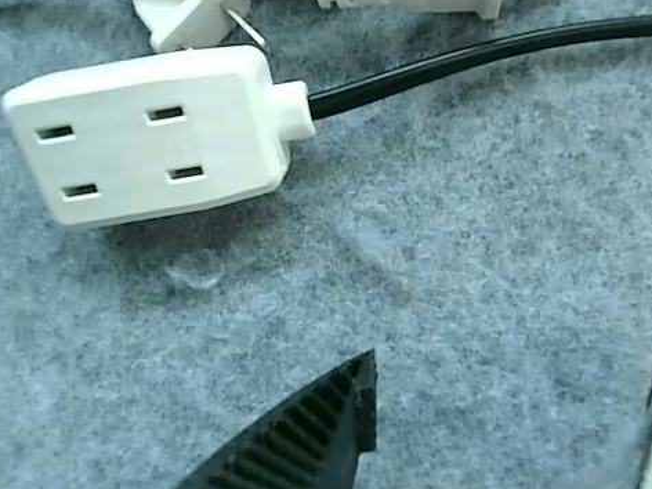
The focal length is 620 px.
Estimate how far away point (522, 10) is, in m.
0.187
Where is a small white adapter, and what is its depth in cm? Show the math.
Position in the image: (173, 133)
Opposite edges: (27, 159), (308, 109)
Apparent size = sqrt((308 - 27)**2 + (159 - 109)**2) = 285 px
Real size ~ 7.1 cm
Distance = focal length * real size / apparent size = 620 * 7.1 / 285 = 15.4 cm
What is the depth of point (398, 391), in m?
0.184
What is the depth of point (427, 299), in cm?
18.6
